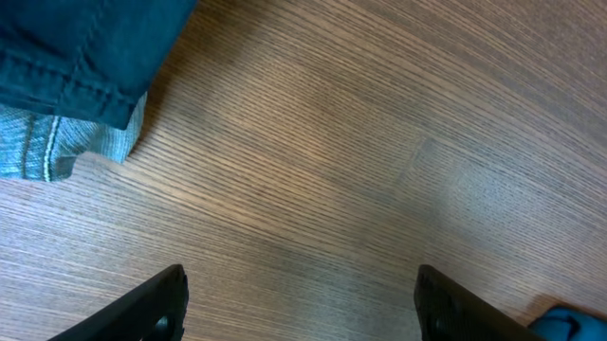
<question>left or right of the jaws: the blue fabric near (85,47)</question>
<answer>left</answer>
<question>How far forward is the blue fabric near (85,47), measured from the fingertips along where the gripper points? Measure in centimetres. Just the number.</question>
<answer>3.2</answer>
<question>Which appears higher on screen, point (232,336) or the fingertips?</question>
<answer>the fingertips</answer>
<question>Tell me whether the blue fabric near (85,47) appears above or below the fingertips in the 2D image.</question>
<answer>above</answer>
